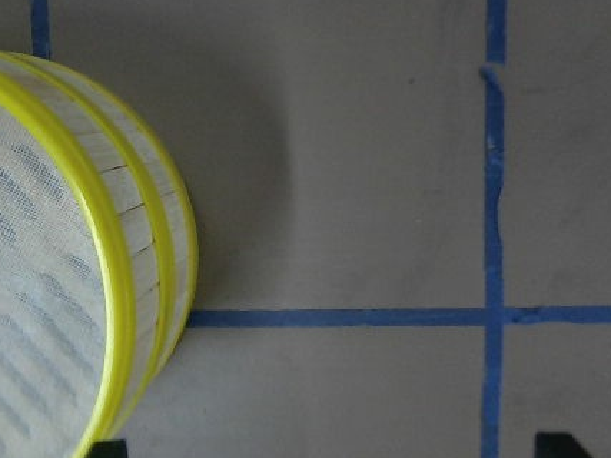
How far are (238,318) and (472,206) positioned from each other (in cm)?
14.1

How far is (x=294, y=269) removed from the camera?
1.200ft

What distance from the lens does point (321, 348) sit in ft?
1.222

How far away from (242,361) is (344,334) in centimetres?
5.9

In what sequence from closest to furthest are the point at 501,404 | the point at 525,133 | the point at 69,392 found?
the point at 69,392 → the point at 525,133 → the point at 501,404

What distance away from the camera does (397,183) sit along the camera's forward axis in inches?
14.02

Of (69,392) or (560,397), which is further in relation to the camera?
(560,397)

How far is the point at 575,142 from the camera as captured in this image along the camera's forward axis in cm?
34.9

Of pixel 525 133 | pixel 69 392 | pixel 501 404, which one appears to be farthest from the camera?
pixel 501 404

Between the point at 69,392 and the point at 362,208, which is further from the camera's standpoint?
the point at 362,208

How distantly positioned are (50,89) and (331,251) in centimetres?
16.7

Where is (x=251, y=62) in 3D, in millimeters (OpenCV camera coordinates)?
(-29, -88, 349)

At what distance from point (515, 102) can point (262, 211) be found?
0.472 feet

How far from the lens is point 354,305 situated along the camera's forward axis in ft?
1.206

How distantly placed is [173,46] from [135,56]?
22mm

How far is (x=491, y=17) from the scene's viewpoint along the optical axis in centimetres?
34.1

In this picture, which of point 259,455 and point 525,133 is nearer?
point 525,133

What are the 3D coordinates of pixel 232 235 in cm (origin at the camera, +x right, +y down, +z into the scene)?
(-4.0, 0.4, 36.4)

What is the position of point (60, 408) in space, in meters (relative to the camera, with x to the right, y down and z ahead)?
(-0.108, 0.080, 0.293)

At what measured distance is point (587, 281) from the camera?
36.0 cm

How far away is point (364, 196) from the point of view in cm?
35.8

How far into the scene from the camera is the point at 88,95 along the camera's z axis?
30.9 cm

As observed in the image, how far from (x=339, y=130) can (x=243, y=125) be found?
0.051 metres
